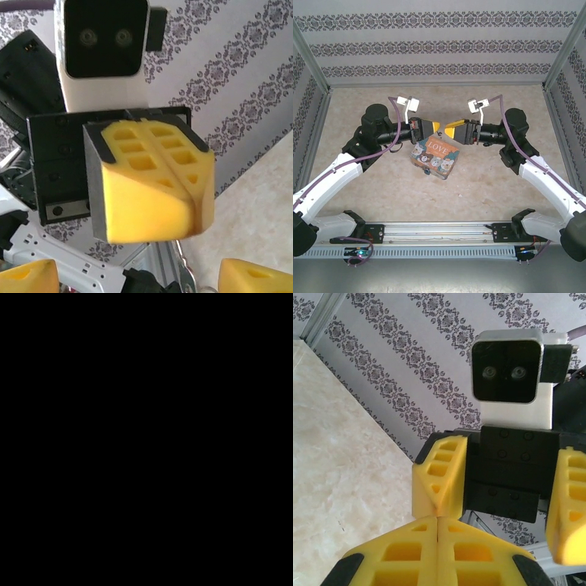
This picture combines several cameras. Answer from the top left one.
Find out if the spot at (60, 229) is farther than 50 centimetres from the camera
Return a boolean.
true
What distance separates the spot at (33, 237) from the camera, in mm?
466 millimetres
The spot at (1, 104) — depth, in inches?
9.0 inches
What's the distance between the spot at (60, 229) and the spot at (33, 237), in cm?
34.9 centimetres
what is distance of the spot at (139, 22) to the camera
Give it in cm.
15.5 centimetres
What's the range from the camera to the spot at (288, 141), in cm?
68.3 centimetres
